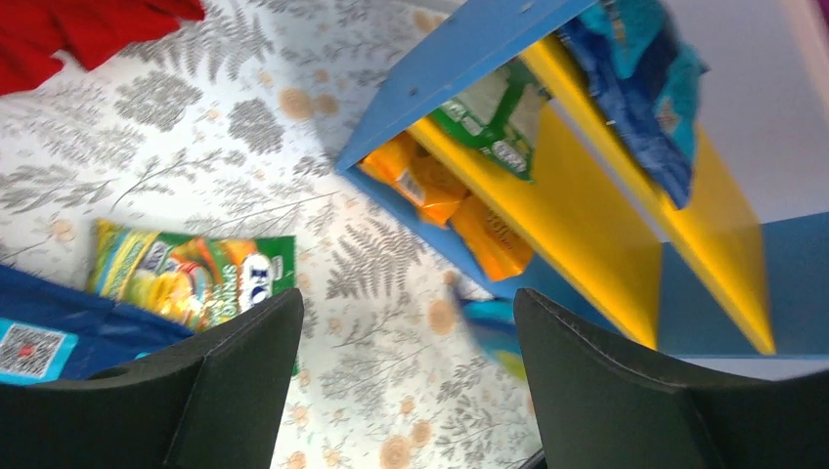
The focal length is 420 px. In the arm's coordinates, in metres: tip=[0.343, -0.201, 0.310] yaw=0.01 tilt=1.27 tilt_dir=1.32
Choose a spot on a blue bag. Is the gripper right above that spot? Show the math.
Blue bag: at (73, 332)
Going straight down, the gripper lands at: (203, 337)
Error right in the picture: about -0.091 m
Error up in the picture: about -0.003 m
Picture right, in the arm's axes = (cos(yaw), sin(yaw)) = (cos(0.01), sin(0.01)) = (1.000, 0.010)
Picture up, in the arm's axes = (-sin(yaw), cos(yaw)) = (-0.010, 1.000)
Move = error right * picture right + error up * picture up = -0.091 * (1.000, 0.010) + (-0.003) * (-0.010, 1.000) = (-0.091, -0.004) m
New position = tip + move = (0.343, -0.201) + (-0.091, -0.004) = (0.252, -0.205) m
Distance to move = sqrt((-0.091)^2 + (-0.004)^2) = 0.091 m
Lined up (within 0.02 m)? 0.091 >= 0.02, so no
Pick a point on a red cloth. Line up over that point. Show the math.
Red cloth: at (87, 28)
Going straight down, the gripper lands at: (203, 337)
Error right in the picture: about -0.128 m
Error up in the picture: about 0.233 m
Picture right, in the arm's axes = (cos(yaw), sin(yaw)) = (cos(0.01), sin(0.01)) = (1.000, 0.010)
Picture up, in the arm's axes = (-sin(yaw), cos(yaw)) = (-0.010, 1.000)
Move = error right * picture right + error up * picture up = -0.128 * (1.000, 0.010) + 0.233 * (-0.010, 1.000) = (-0.130, 0.232) m
New position = tip + move = (0.343, -0.201) + (-0.130, 0.232) = (0.213, 0.031) m
Distance to move = sqrt((-0.130)^2 + 0.232^2) = 0.266 m
Lined up to begin with (within 0.02 m)? 0.266 >= 0.02, so no
